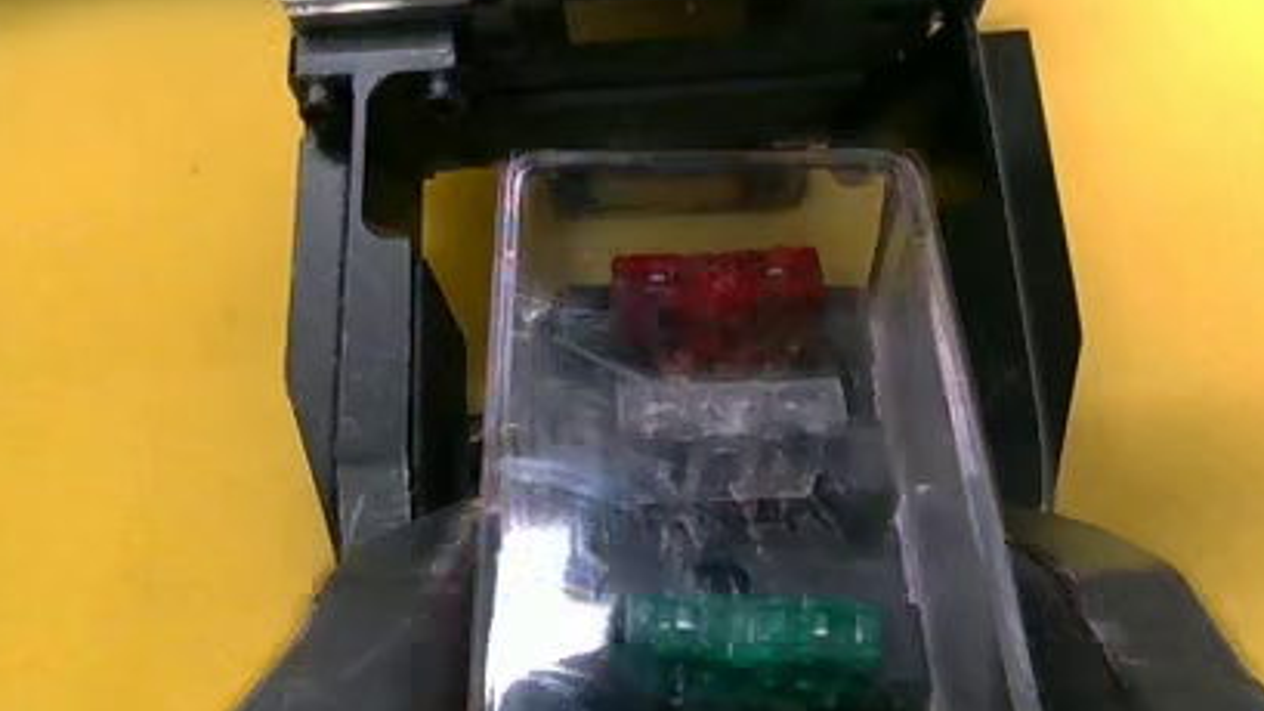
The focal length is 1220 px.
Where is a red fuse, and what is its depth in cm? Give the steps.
Pixel: (737, 307)
Edge pixels: (616, 314), (820, 304)
Apparent size = √((820 − 616)² + (314 − 304)²) = 204 px
Actual size ≈ 1.8 cm
Distance = focal length × actual size / apparent size = 1220 × 1.8 / 204 = 10.8 cm
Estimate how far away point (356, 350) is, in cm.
11.5
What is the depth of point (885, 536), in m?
0.09
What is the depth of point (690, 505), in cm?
9.1
